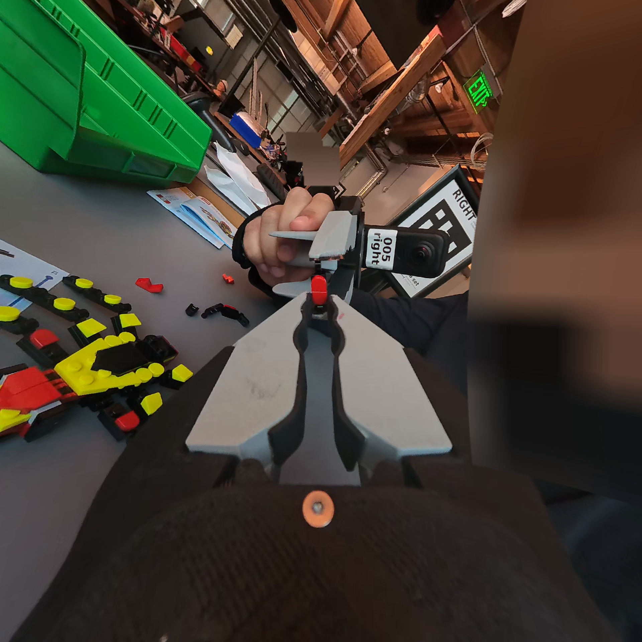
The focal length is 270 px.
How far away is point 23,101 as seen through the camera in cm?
19.4

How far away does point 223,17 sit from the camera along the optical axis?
469.0 cm

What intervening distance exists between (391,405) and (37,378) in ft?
0.437

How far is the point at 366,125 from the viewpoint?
10.653 feet

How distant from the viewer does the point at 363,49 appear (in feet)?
14.934

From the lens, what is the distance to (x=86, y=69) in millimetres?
338

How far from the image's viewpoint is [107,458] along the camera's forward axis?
12.2 cm

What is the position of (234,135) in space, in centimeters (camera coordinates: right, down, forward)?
(-70.9, -151.8, 220.8)

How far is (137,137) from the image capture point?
364 mm

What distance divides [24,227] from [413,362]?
0.815 ft

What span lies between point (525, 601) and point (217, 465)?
0.190 feet

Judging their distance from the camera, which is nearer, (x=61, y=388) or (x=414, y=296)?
(x=61, y=388)

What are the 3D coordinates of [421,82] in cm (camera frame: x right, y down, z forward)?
(132.2, -313.5, 354.4)

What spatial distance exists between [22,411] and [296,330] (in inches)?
4.07

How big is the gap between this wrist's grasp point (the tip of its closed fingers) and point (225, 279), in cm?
20.2

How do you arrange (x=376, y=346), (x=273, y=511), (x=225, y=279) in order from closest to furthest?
(x=273, y=511) < (x=376, y=346) < (x=225, y=279)

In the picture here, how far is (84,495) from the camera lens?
0.108 m

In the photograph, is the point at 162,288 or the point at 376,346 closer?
the point at 376,346

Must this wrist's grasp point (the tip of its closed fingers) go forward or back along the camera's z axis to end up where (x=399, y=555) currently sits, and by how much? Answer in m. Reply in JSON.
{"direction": "back", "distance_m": 0.108}

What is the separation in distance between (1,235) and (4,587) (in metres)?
0.178

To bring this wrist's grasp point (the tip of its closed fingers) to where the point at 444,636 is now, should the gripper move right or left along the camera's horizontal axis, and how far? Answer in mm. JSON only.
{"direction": "right", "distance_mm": 17}

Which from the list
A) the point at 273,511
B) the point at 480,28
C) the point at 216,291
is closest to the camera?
the point at 273,511

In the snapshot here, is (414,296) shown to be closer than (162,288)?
No

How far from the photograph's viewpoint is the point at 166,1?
2580 mm

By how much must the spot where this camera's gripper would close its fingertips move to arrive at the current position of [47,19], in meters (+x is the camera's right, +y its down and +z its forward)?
(-0.174, -0.177, 0.020)

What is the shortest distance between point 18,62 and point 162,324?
7.90 inches

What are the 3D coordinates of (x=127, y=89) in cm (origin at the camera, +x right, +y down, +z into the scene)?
(-25.0, -29.9, 34.8)
